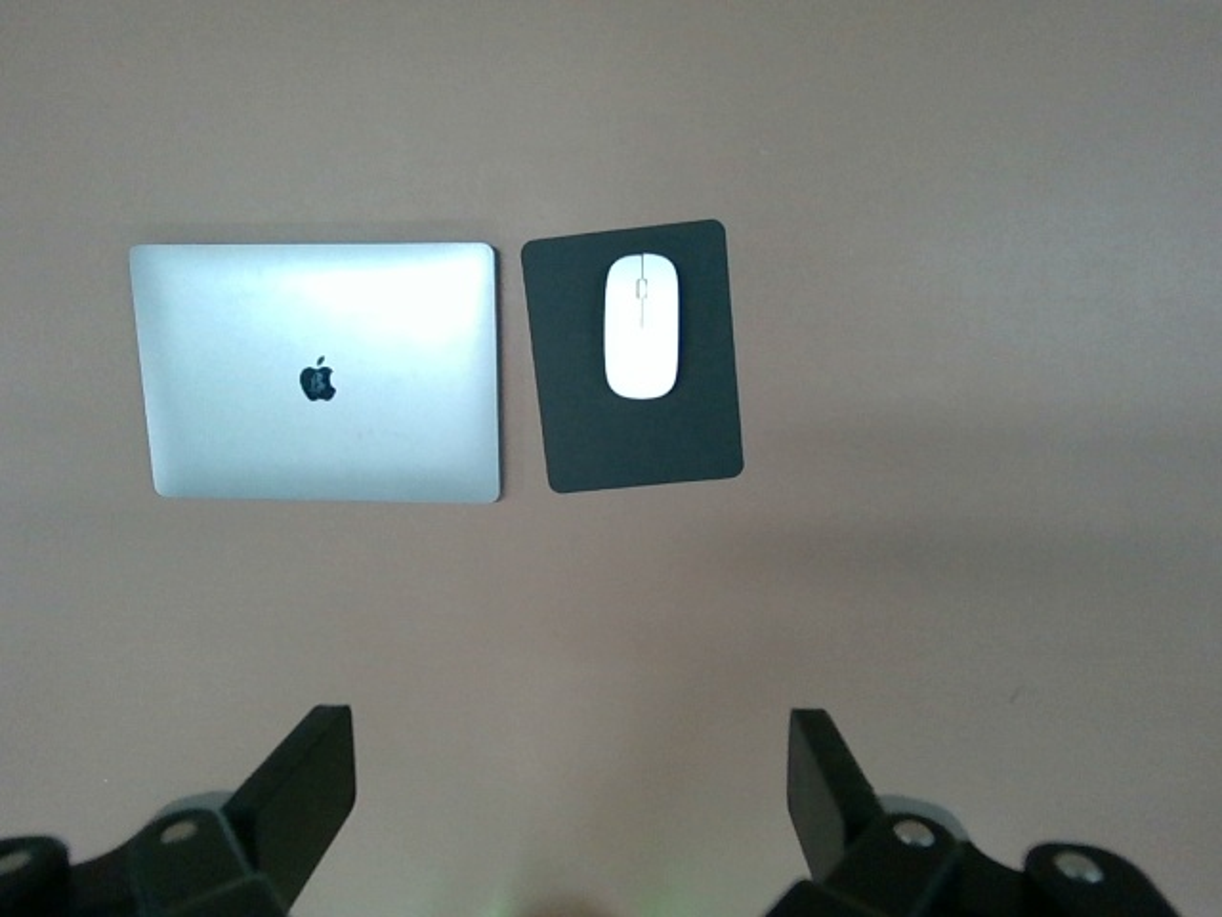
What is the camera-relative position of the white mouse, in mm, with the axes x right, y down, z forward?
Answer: 20, -108, 583
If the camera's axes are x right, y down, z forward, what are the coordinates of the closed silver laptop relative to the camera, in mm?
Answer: -252, -79, 612
